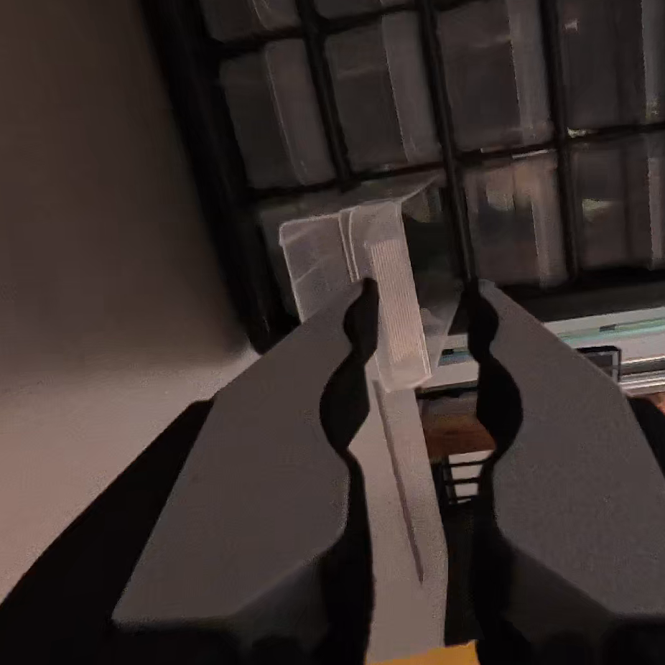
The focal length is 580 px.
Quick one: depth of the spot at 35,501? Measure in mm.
163
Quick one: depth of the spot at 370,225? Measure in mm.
162
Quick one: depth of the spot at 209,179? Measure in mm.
259
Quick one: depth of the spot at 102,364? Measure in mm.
194
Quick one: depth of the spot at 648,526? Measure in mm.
67
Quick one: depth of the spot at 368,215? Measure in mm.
162
